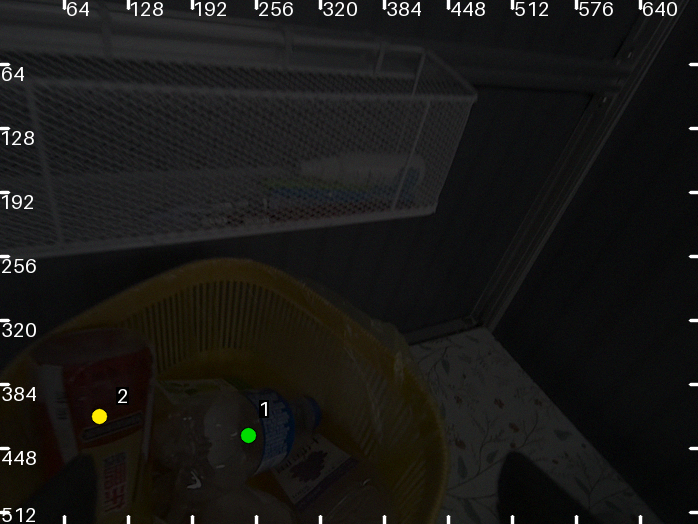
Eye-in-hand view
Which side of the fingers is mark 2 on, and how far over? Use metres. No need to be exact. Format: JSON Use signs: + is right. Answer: {"right_m": -0.11}
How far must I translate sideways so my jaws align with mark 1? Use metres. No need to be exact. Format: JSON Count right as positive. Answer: {"right_m": -0.03}
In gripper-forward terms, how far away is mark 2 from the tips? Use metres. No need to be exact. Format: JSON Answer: {"estimate_m": 0.11}
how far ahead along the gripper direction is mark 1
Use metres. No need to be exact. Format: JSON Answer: {"estimate_m": 0.14}
